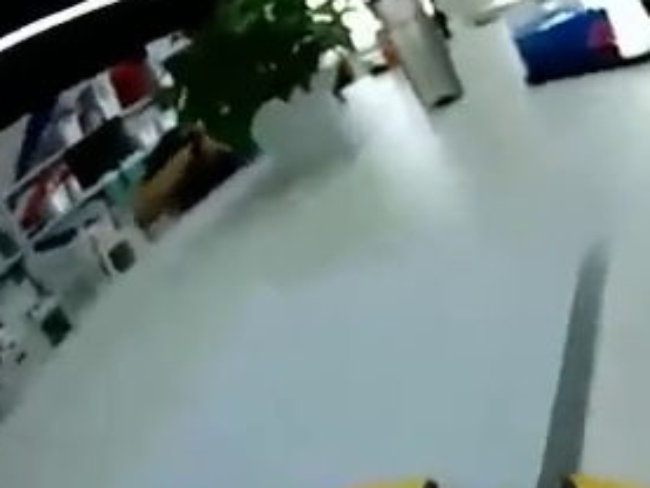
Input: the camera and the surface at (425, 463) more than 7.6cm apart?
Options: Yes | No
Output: Yes
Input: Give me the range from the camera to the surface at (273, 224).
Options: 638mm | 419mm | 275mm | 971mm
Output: 638mm
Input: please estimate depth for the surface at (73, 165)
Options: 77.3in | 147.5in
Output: 147.5in
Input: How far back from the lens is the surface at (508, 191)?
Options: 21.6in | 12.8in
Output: 12.8in
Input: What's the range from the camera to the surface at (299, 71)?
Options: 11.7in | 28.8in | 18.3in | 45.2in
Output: 28.8in
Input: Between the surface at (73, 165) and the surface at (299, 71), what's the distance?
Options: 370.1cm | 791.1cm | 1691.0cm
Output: 370.1cm
